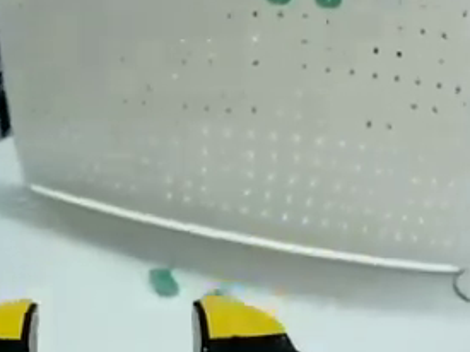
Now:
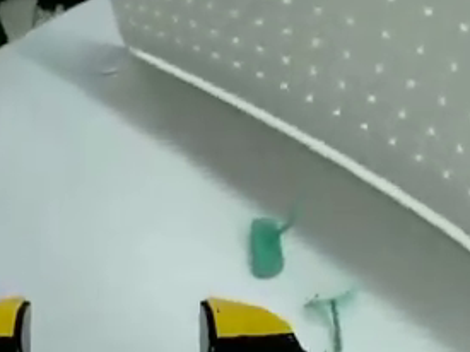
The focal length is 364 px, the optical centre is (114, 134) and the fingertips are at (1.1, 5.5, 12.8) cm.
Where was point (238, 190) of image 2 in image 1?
[136, 258]
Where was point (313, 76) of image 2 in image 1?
[189, 186]
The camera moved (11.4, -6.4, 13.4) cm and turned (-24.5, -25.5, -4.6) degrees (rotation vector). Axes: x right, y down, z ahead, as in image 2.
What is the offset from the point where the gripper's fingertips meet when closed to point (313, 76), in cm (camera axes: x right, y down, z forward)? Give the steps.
Match in image 1: (189, 186)
Lens distortion: too large to triangulate
Estimated depth ≈ 24.4 cm
Right of the camera ≈ 15.1 cm
Down from the camera ≈ -4.5 cm
From the fingertips = (right, down, depth) - fingertips = (15.1, -4.5, 24.4) - (1.1, 5.5, 12.8) = (14.0, -10.0, 11.6) cm
Is that point where the fingertips would close? no
